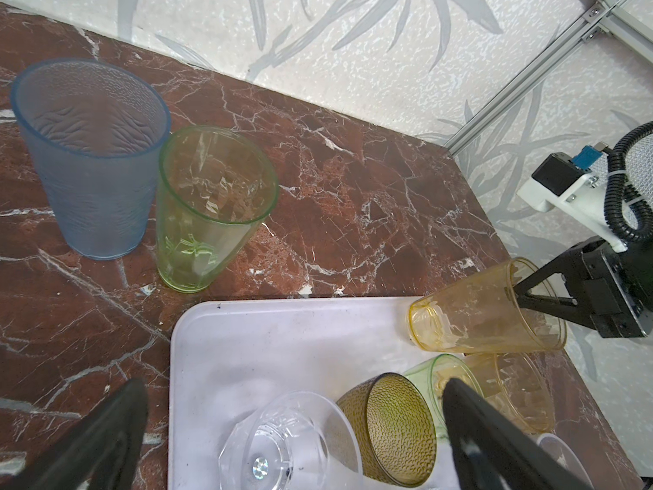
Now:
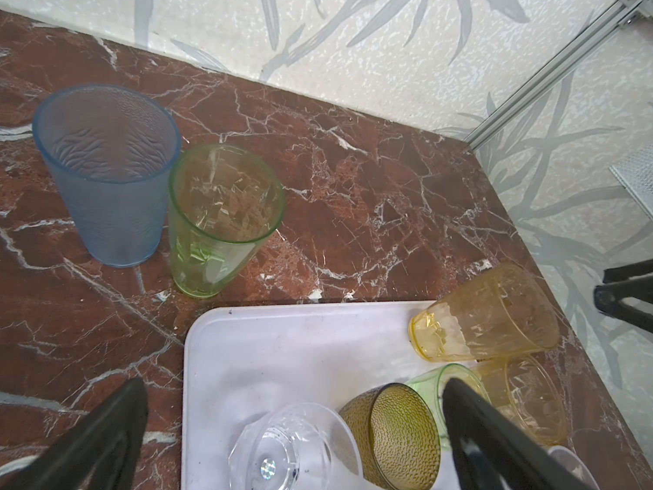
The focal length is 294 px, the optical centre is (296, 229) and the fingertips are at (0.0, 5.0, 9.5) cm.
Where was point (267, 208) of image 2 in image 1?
[257, 198]
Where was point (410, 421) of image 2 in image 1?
[404, 412]
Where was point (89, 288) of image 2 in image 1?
[67, 281]
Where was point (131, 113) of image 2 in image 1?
[117, 93]
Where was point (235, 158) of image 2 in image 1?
[226, 141]
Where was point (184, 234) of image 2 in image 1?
[174, 217]
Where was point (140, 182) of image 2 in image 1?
[128, 158]
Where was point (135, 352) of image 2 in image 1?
[117, 348]
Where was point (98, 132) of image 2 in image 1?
[81, 112]
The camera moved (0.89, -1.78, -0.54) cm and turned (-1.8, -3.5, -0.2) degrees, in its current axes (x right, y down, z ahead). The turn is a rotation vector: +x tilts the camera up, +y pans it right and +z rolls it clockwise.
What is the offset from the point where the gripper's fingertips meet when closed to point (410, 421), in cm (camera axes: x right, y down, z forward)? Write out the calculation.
In image 1: (404, 412)
Lens distortion: small
Corrected for the turn = (404, 412) rotated by (1.8, 3.5, 0.2) degrees = (422, 404)
Shift in y = 404 − 421 = -17 px
Pixels from centre = 404 − 229 = 175 px
Depth = (focal length × move down − pixels from centre × move ahead) / shift = (294 × (-1.78) − 175 × (-0.54)) / (-17) = (-523.32 − (-94.5)) / (-17) = -428.82 / (-17) = 25.2 cm
Right of the camera ≈ 9.8 cm
Down from the camera ≈ 15.4 cm
From the fingertips = (right, down, depth) − fingertips = (9.8, 15.4, 25.2) − (0.0, 5.0, 9.5) = (9.8, 10.4, 15.7) cm
Would the fingertips close on that exact spot? no
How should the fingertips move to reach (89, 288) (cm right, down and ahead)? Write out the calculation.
In image 1: (67, 281)
Lens distortion: small
Corrected for the turn = (67, 281) rotated by (1.8, 3.5, 0.2) degrees = (95, 269)
Shift in y = 269 − 288 = -19 px
Pixels from centre = 269 − 229 = 40 px
Depth = (focal length × move down − pixels from centre × move ahead) / shift = (294 × (-1.78) − 40 × (-0.54)) / (-19) = (-523.32 − (-21.6)) / (-19) = -501.72 / (-19) = 26.4 cm
Right of the camera ≈ -18.6 cm
Down from the camera ≈ 4.9 cm
From the fingertips = (right, down, depth) − fingertips = (-18.6, 4.9, 26.4) − (0.0, 5.0, 9.5) = (-18.6, -0.1, 16.9) cm
Would the fingertips close on that exact spot? no
